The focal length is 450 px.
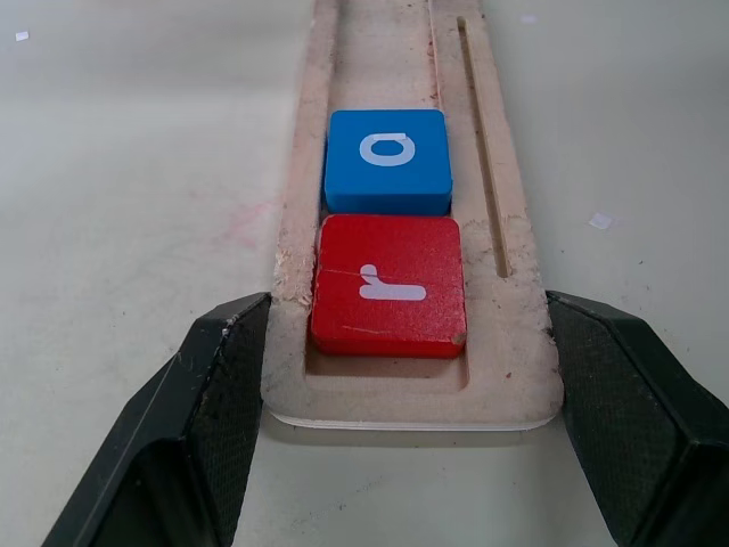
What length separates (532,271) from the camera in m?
0.102

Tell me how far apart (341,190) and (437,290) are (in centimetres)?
3.4

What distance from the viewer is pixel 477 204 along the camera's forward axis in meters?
0.112

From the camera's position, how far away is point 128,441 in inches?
2.32

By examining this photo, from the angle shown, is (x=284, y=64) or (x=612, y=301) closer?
(x=612, y=301)

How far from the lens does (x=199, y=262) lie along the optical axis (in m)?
0.111

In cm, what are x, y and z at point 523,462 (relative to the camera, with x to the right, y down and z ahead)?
(3.1, 3.5, 8.4)

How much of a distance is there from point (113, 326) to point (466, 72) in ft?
0.407

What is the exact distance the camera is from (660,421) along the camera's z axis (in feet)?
0.202

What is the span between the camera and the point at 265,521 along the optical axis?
0.080 metres

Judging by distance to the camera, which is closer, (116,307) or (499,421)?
(499,421)

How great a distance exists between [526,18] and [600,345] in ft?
0.448

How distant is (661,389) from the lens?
6.3 cm

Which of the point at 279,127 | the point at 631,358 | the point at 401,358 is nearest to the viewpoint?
the point at 631,358

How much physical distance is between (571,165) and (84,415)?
133mm

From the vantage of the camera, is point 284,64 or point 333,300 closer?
point 333,300

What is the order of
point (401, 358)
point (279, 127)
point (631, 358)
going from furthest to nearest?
point (279, 127)
point (401, 358)
point (631, 358)

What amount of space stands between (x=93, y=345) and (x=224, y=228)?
0.133ft

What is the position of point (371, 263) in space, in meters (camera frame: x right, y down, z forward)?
(0.002, -0.003, 0.097)

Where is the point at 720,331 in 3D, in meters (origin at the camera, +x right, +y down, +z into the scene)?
(0.079, 0.012, 0.097)

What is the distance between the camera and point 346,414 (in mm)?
86

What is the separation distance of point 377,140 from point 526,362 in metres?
0.065

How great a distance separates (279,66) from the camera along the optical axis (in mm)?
150
